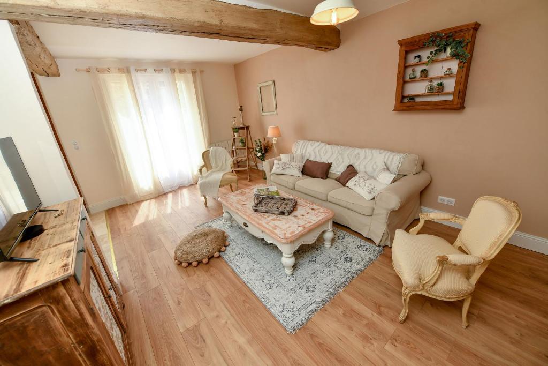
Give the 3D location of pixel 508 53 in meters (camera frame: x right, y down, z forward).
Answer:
(2.03, -1.12, 1.95)

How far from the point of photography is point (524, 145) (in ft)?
6.65

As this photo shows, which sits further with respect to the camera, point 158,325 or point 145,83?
point 145,83

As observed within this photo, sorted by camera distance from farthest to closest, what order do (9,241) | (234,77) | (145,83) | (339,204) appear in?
(234,77), (145,83), (339,204), (9,241)

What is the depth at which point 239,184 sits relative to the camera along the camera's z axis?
15.1 ft

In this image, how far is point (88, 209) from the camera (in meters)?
3.82

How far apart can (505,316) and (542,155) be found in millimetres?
1426

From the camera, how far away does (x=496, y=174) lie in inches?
87.6

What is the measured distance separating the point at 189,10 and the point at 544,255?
3.81 m

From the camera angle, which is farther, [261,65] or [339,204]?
[261,65]

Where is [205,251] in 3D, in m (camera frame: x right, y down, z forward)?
(-0.73, 0.72, 2.38)

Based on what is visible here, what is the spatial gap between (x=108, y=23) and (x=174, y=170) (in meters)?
3.06

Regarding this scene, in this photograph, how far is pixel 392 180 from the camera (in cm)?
253

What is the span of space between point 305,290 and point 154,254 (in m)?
1.78

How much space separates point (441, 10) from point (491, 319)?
271cm

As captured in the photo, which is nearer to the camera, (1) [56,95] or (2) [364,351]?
(2) [364,351]

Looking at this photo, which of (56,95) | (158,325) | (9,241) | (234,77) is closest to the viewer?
(9,241)

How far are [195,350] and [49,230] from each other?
1.20 m

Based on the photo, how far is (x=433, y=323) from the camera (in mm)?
1577

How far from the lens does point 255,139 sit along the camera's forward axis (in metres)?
5.21

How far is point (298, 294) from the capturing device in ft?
6.15

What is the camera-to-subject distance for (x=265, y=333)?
1609 mm

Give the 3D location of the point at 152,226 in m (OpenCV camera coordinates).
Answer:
(-1.74, 0.62, 3.22)
